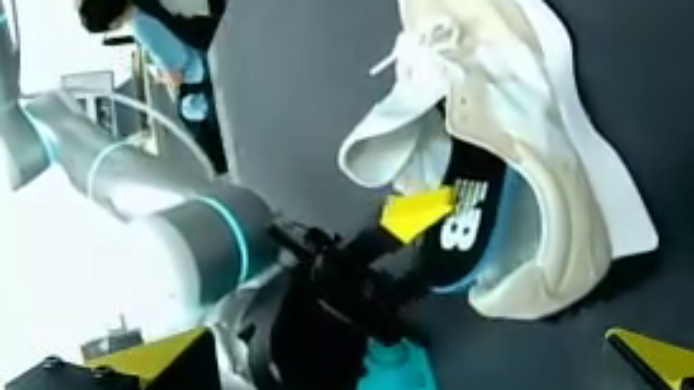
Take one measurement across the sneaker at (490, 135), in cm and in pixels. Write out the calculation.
Actual size ~ 19.7 cm
Opposite edges: (399, 39), (610, 262)
Size in pixels = sqrt((610 - 399)**2 + (262 - 39)**2) = 307 px
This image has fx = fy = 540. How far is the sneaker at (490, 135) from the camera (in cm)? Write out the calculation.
Distance = focal length * actual size / size in pixels = 540 * 19.7 / 307 = 34.7 cm
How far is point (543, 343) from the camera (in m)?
0.417
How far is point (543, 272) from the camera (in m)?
0.294
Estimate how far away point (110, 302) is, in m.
2.691
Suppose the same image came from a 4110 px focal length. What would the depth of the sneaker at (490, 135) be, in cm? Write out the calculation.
Distance = focal length * actual size / size in pixels = 4110 * 19.7 / 307 = 263.7 cm
